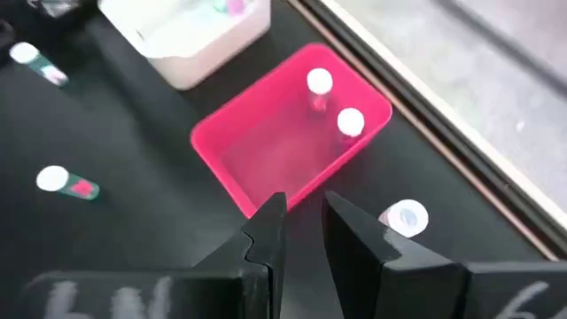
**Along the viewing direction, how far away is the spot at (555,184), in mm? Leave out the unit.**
1143

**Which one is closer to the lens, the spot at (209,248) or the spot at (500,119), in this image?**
spot at (209,248)

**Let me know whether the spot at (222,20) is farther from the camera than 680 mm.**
No.

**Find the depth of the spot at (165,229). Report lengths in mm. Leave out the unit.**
340

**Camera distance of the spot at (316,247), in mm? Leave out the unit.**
318

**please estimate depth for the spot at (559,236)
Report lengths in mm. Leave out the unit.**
300

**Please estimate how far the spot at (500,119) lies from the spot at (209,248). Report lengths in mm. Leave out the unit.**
1426

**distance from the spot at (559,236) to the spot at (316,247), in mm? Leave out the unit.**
253

